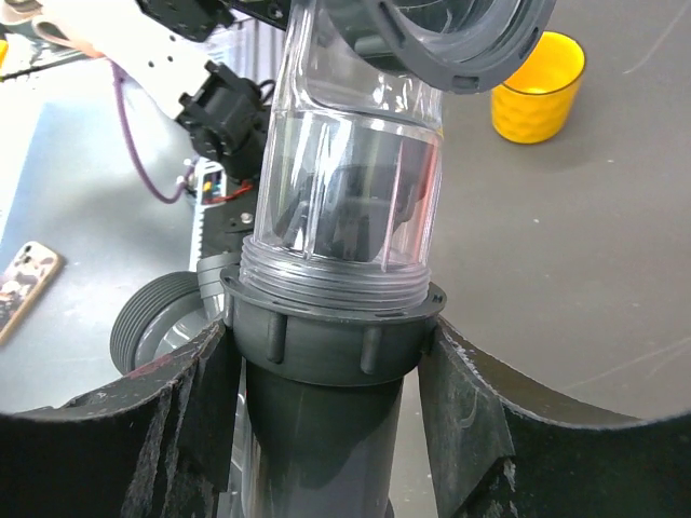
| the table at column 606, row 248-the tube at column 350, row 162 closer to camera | tube |
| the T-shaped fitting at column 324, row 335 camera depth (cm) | 10.7 |
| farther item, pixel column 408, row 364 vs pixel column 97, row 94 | pixel column 97, row 94 |
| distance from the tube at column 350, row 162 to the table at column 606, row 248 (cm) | 41.5 |
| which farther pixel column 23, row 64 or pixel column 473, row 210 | pixel column 23, row 64 |
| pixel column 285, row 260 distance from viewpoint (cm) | 11.1 |
